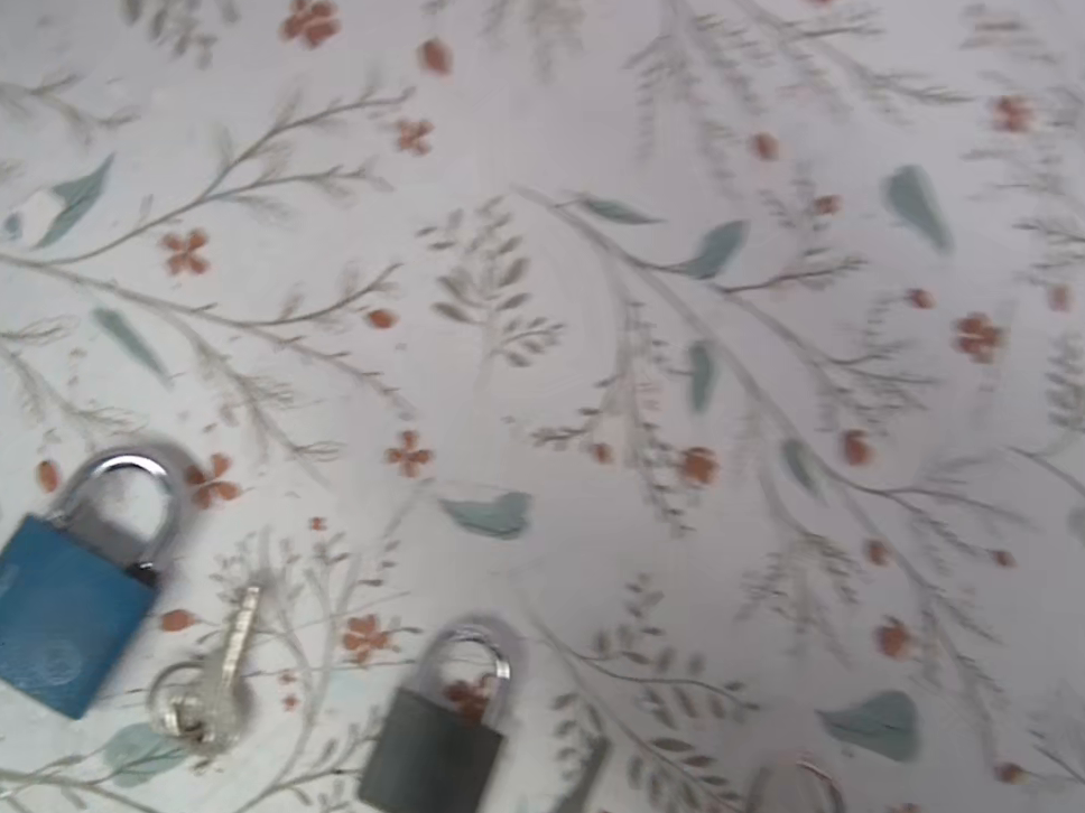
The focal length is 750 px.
Horizontally speaking, is the black padlock located at (432,766) between the blue padlock located at (58,607) and the right edge of the image?
yes
If a sideways scanning beam hits the blue padlock located at (58,607) after the black padlock located at (432,766), is it travelling toward the left or right?
left
If the photo were rotated 90 degrees clockwise, which would be further left: the blue padlock located at (58,607) or the black padlock located at (432,766)?
the black padlock
